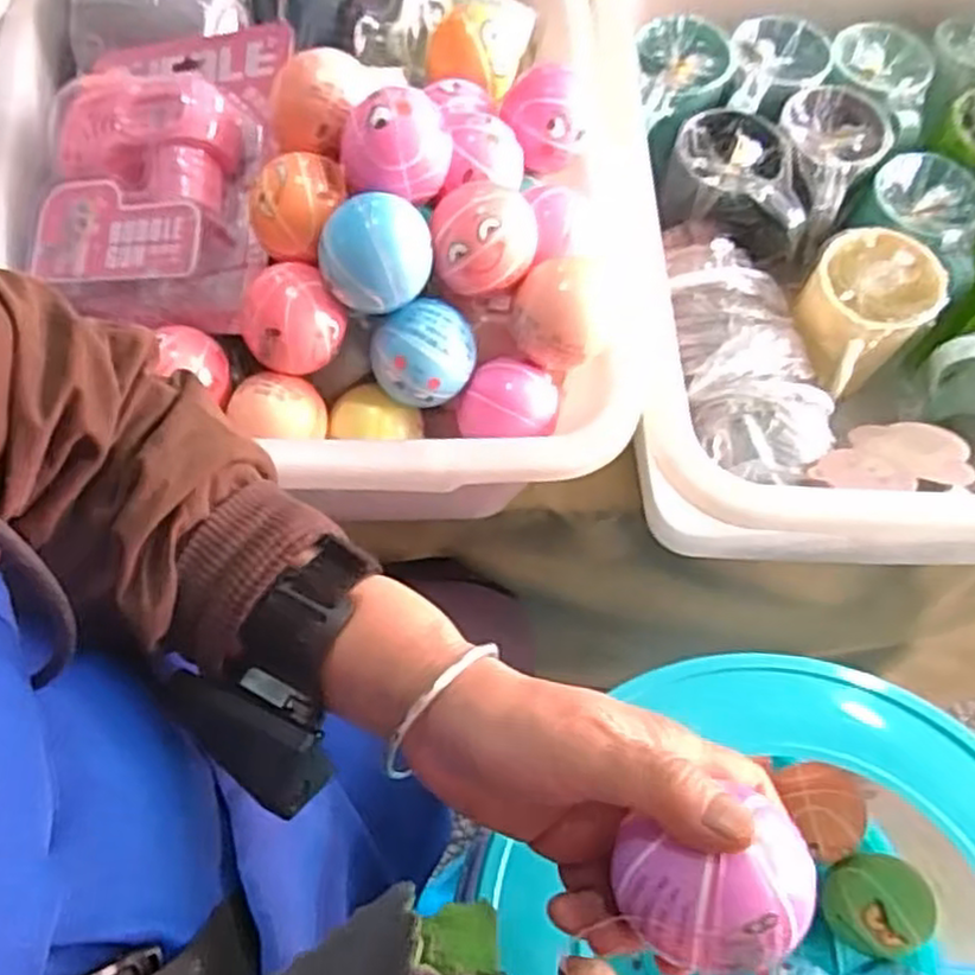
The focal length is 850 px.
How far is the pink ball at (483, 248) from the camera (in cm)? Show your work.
Endpoints: (481, 180), (481, 300)
True size ~ 6.7 cm
Size in pixels = 300 - 180 = 120 px
Depth = focal length * true size / size in pixels = 850 * 6.7 / 120 = 47.5 cm
